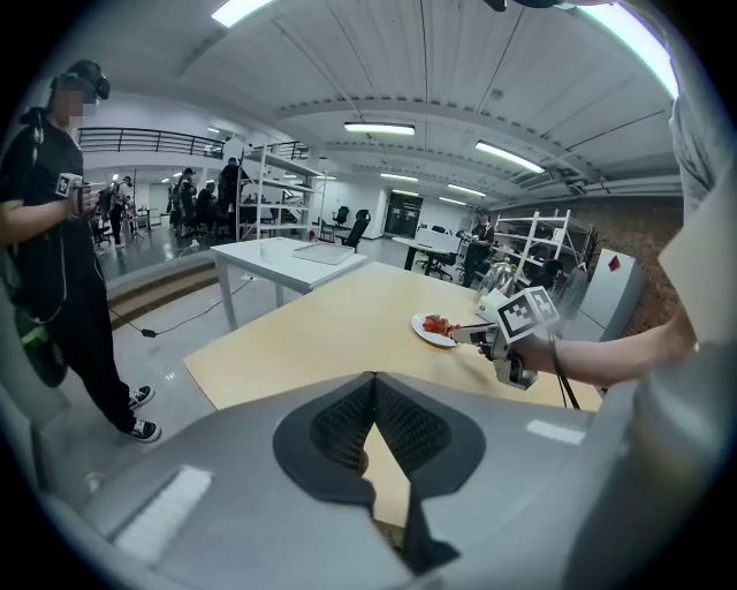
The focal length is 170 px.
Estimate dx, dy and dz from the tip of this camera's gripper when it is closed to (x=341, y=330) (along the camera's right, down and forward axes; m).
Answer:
(-0.081, 0.044, 0.301)

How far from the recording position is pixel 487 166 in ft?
9.990

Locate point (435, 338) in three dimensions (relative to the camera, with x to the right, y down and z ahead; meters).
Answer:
(0.168, 0.125, 0.428)

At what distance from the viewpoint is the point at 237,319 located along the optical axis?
1.481m

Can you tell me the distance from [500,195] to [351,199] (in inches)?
188.08

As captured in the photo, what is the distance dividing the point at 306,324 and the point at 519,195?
20.217 ft

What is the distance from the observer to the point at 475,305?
69.3 cm

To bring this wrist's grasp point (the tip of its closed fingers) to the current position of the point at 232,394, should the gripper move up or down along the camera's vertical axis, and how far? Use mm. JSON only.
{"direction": "down", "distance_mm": 109}

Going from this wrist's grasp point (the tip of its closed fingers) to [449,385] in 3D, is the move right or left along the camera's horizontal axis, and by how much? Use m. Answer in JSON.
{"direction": "right", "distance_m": 0.146}

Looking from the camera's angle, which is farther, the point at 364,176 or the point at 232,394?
the point at 364,176

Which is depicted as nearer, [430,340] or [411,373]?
[411,373]

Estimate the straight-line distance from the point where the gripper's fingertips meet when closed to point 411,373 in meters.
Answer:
0.247

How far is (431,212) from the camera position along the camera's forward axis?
5.026 metres

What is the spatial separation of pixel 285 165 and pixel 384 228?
3.524 m

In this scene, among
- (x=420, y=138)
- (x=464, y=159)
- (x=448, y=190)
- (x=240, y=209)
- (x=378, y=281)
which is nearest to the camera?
(x=378, y=281)

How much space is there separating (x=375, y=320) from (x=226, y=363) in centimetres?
36.0

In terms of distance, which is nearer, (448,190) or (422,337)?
(422,337)

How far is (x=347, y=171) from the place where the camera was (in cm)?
496.4

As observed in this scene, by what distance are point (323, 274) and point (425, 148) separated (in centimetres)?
422.6

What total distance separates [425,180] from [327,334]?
19.145 feet

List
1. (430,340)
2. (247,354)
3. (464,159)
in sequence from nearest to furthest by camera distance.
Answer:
(247,354)
(430,340)
(464,159)

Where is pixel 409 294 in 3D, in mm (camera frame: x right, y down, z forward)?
(153, 17, 689)

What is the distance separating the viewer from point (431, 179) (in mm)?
4670

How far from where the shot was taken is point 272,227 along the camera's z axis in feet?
8.675

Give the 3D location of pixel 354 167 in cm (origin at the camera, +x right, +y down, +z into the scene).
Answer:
(-55.8, -394.0, 488.8)

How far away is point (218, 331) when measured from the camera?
128.3 cm

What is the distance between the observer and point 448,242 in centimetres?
244.0
